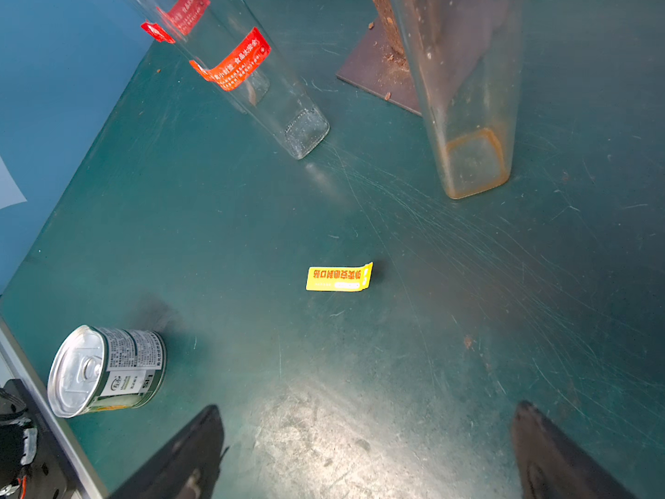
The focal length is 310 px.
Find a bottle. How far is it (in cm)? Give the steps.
Location: (204, 20)
Opposite edges: (206, 80), (257, 21)
Span in the image = √((257 − 206)² + (80 − 21)²) = 78 px
Actual span ≈ 6.1 cm
Depth = focal length × actual span / span in the image = 310 × 6.1 / 78 = 24.2 cm
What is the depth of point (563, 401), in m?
0.21
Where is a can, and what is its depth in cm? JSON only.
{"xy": [108, 367], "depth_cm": 29.3}
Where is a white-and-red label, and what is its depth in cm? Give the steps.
Location: (228, 74)
Opposite edges: (205, 78), (269, 45)
Span in the image = √((269 − 205)² + (78 − 45)²) = 72 px
Actual span ≈ 6.0 cm
Depth = focal length × actual span / span in the image = 310 × 6.0 / 72 = 25.8 cm
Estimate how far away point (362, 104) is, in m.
0.34
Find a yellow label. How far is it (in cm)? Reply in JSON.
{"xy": [327, 278], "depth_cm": 29.5}
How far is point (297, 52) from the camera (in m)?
0.41
